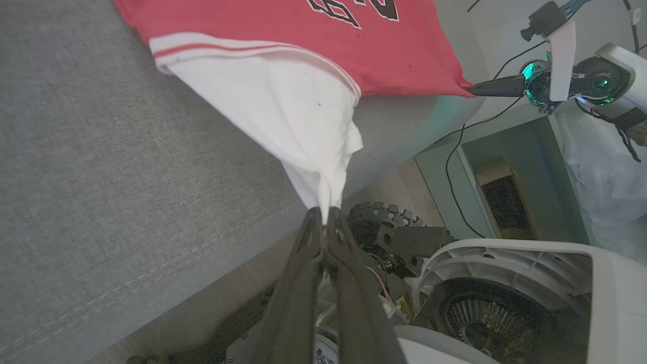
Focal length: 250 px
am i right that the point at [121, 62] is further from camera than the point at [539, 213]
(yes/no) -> No.
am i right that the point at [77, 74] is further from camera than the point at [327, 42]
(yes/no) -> No.
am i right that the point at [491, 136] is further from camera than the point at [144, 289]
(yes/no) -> Yes.
